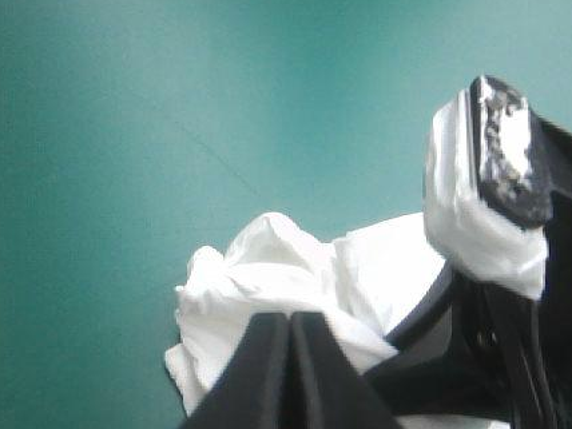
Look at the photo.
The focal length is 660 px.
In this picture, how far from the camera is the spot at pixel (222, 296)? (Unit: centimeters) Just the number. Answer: 38.1
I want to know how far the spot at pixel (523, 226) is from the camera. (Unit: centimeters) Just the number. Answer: 20.4
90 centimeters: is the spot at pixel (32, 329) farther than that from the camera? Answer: No
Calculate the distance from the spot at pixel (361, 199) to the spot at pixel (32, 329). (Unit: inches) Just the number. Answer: 9.1
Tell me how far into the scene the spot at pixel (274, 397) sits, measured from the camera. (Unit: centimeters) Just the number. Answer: 8.8
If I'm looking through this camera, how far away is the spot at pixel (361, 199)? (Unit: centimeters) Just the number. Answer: 46.9
